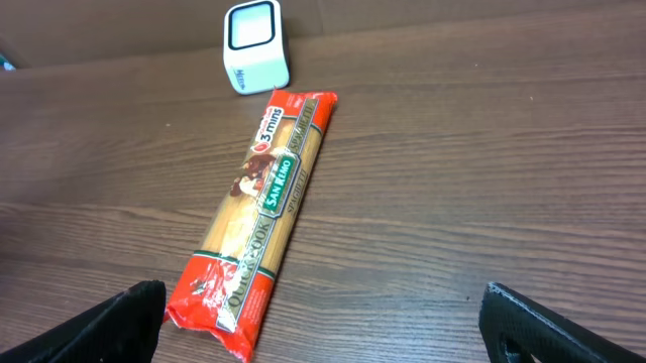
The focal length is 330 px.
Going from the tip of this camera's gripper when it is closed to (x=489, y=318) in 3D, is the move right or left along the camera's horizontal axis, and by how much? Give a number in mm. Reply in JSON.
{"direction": "right", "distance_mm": 47}

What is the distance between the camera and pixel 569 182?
0.30 metres

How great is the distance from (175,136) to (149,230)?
0.16m

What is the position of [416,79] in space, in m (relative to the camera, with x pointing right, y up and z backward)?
(0.131, 0.138, -0.447)

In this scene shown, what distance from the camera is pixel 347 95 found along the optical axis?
1.494 feet

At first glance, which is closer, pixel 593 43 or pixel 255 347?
pixel 255 347

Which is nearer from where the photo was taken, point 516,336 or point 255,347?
point 516,336

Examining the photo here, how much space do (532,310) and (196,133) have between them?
46.9cm

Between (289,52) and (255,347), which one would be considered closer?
(255,347)

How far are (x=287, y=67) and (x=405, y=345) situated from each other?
38.7cm

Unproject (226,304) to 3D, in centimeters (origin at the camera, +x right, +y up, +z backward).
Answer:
(-7.5, -10.0, -26.2)

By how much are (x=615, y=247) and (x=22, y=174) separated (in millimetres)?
737

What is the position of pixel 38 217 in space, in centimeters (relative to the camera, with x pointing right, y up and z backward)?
(-37.2, -4.9, -42.8)

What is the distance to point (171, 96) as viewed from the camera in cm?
55.4

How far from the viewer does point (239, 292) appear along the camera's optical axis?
269 millimetres

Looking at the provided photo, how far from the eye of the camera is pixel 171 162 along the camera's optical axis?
0.44 metres

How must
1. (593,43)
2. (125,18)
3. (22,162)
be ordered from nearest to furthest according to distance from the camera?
1. (593,43)
2. (22,162)
3. (125,18)

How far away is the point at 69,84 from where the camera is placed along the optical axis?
0.67 meters

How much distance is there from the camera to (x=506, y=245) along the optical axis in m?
0.28

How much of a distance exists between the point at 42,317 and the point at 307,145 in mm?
324

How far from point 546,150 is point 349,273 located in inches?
9.33

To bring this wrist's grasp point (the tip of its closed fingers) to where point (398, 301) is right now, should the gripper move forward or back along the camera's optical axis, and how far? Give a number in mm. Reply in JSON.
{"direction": "forward", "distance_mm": 174}

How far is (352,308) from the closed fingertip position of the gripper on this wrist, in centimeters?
19.4

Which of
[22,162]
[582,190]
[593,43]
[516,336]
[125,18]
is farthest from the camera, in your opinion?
[125,18]

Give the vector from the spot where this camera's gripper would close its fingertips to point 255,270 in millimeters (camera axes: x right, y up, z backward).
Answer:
(-55, -43, -187)

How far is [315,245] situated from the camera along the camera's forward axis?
31.8cm

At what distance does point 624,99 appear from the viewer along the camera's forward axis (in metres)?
0.35
